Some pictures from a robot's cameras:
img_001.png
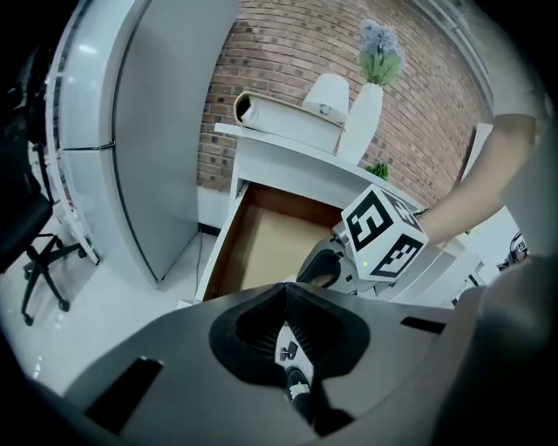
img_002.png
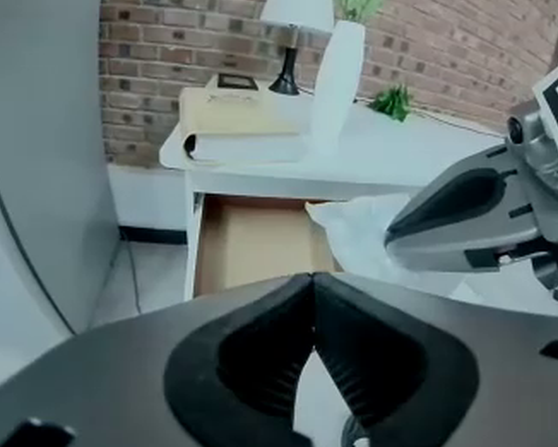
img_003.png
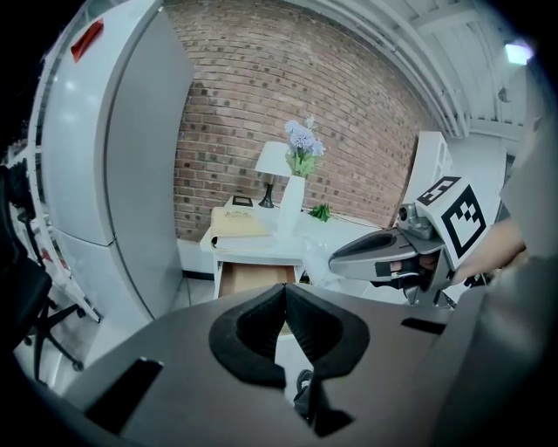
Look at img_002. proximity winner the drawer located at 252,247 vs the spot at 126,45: the drawer located at 252,247
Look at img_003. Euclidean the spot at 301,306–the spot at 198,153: 948 millimeters
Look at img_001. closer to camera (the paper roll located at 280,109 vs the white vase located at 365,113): the paper roll
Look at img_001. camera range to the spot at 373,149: 663 millimeters
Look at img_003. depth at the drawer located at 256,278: 542 millimeters
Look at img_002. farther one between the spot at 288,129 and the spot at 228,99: the spot at 228,99
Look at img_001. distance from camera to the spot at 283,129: 160 millimeters
